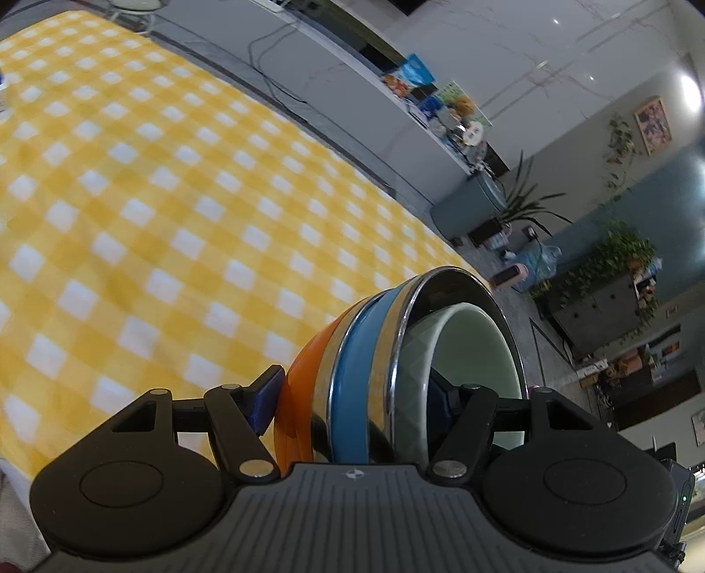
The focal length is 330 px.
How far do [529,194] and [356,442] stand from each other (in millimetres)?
2304

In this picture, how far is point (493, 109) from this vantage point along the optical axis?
5.298 ft

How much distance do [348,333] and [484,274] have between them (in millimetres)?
2076

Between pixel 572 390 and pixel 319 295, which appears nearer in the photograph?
pixel 319 295

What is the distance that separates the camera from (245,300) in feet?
1.026

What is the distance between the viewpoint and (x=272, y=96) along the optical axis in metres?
1.327

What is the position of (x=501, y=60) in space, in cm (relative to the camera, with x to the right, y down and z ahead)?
(83.3, -130.7, 135.8)

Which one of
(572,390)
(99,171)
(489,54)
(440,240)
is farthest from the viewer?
(572,390)

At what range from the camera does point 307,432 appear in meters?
0.099

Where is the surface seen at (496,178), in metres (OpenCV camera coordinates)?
(0.883, -0.706, 1.797)

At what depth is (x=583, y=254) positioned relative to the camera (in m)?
2.338

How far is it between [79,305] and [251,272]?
0.181 metres

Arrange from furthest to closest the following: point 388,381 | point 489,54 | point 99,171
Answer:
point 489,54, point 99,171, point 388,381

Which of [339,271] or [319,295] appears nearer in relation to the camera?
[319,295]

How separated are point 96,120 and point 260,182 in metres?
0.240

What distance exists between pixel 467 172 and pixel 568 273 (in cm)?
150.6

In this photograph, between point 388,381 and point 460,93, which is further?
point 460,93

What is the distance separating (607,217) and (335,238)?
2619 millimetres

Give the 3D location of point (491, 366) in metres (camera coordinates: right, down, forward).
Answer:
(0.073, 0.039, 0.159)

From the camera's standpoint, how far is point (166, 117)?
33.3cm

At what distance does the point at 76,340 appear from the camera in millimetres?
183

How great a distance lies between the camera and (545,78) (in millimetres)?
1371

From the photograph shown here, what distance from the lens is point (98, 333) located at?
19.9cm
